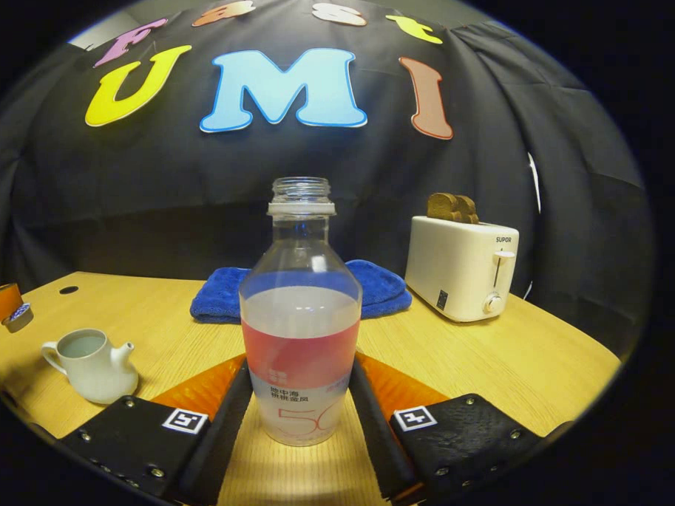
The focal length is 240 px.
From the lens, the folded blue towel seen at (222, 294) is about 0.316 m away.
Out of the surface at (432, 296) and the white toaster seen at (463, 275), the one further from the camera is the surface at (432, 296).
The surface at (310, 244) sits 0.099 m from the camera.
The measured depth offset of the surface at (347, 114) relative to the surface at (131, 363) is 0.299 m.
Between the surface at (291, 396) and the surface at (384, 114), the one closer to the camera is the surface at (291, 396).
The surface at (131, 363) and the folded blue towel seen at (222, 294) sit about 0.194 m from each other.
